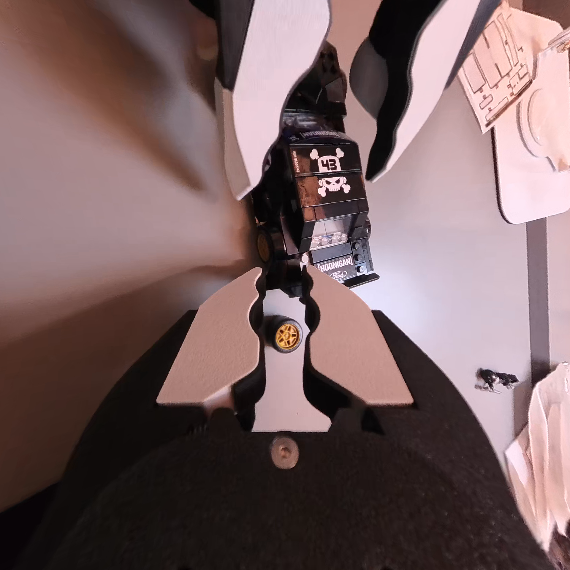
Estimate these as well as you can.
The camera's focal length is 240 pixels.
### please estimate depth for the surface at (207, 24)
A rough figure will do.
~15 cm.

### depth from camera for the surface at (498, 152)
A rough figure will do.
~26 cm.

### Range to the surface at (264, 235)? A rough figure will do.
~15 cm.

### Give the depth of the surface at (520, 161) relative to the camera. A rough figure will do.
~27 cm.

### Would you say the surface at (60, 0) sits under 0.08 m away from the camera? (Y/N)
N.

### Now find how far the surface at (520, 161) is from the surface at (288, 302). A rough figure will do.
~32 cm.

